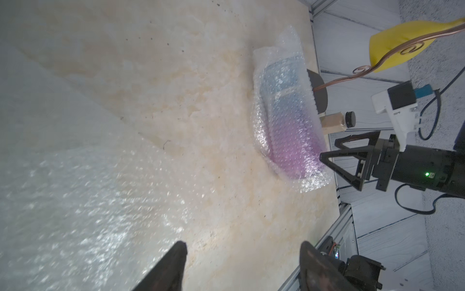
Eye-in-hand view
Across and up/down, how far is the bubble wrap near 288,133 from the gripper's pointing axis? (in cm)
right: 10 / down: 3
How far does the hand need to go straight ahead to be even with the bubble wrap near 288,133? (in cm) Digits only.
23
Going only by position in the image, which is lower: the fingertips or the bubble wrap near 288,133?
the fingertips
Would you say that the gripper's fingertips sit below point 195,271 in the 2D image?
no
